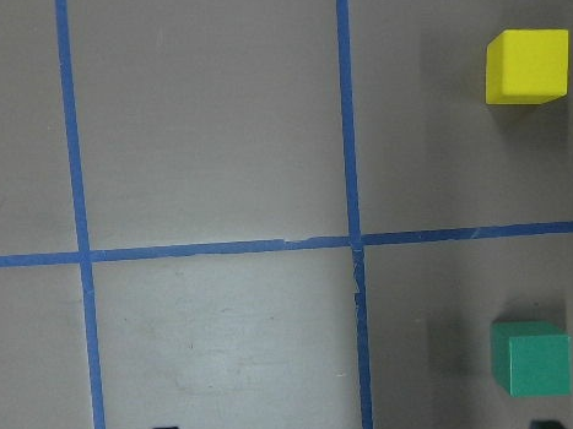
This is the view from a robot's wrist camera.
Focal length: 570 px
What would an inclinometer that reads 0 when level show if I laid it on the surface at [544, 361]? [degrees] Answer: 5
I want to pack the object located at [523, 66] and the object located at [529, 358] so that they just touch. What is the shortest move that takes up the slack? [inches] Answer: 7.0
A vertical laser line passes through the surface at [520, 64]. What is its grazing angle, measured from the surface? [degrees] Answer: 88
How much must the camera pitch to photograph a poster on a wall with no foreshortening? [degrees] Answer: 84
